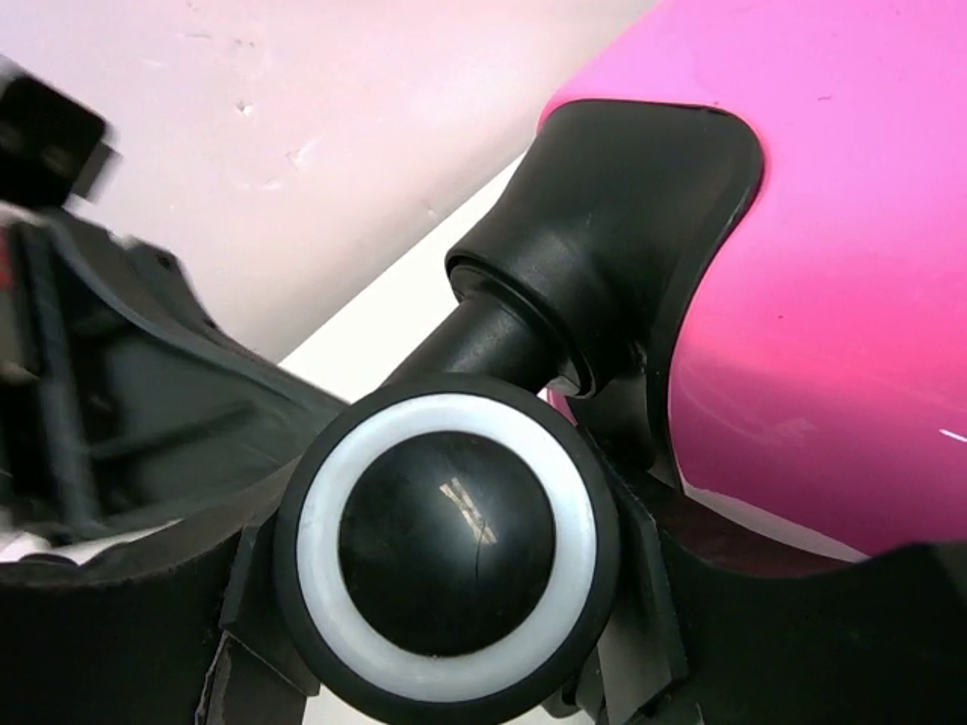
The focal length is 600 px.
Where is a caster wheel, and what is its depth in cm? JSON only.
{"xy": [447, 558], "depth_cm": 8.7}
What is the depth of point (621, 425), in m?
0.125
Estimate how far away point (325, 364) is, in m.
0.554
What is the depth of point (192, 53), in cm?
49.0
